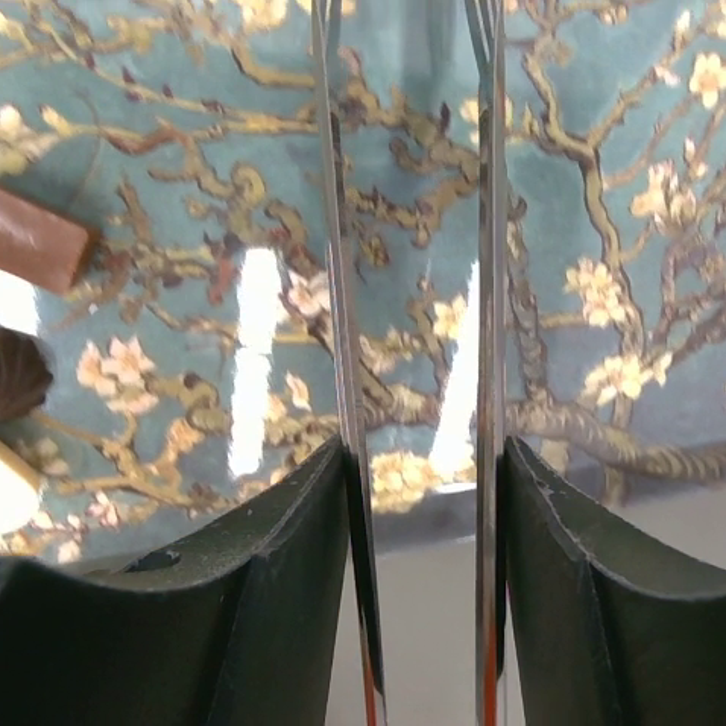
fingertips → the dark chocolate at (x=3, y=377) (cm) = 12.7
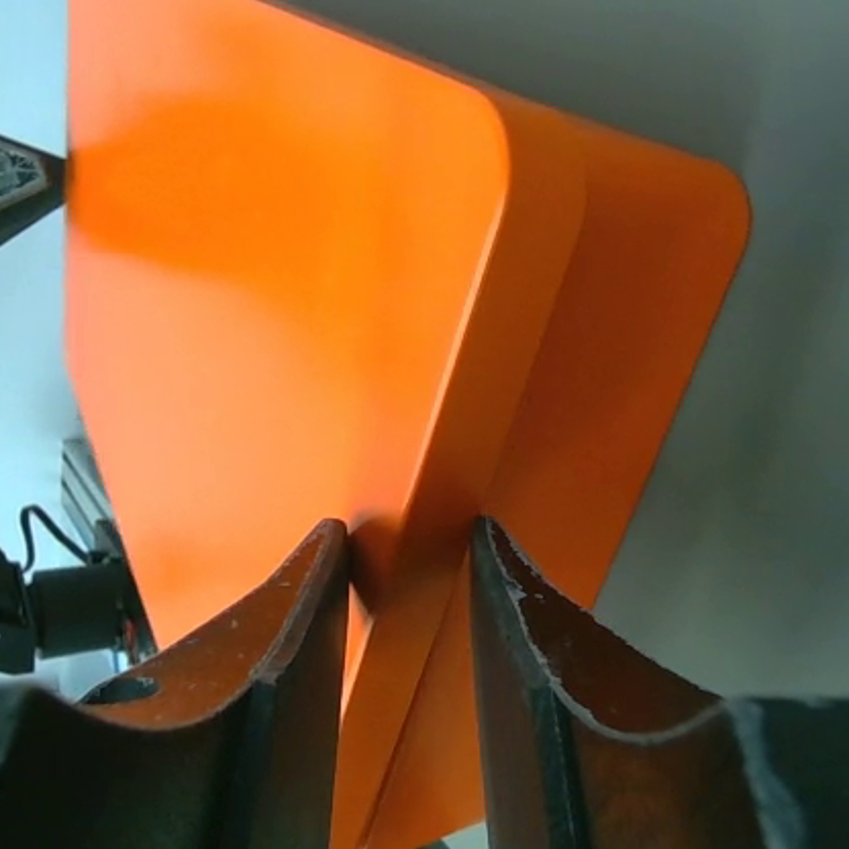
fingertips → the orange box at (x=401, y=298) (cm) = 4.7
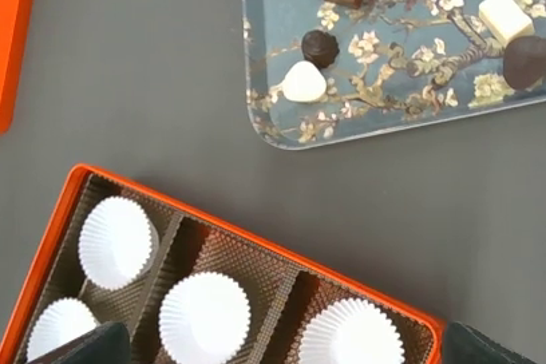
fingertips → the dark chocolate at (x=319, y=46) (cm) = 30.5
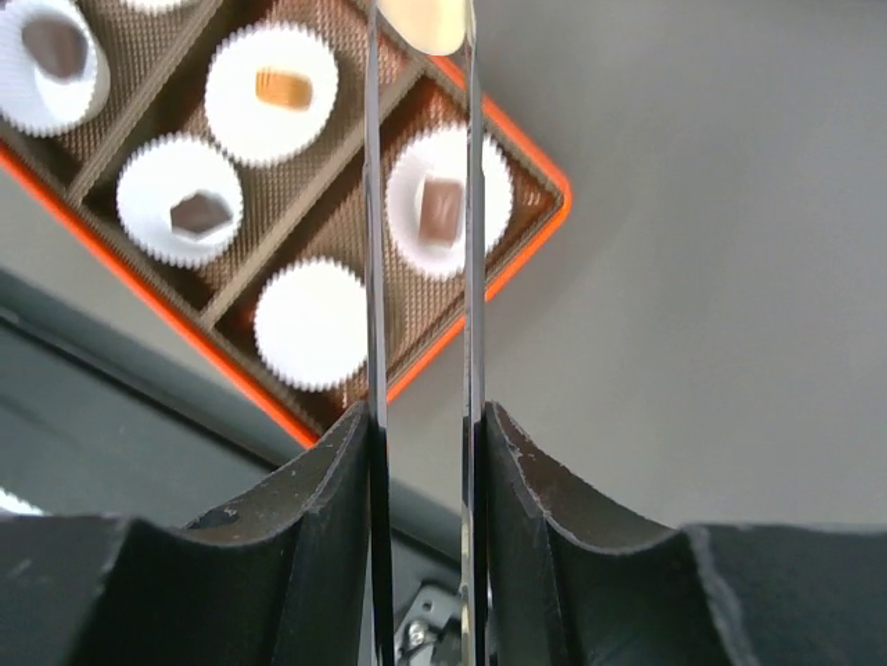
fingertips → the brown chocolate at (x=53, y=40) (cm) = 33.6
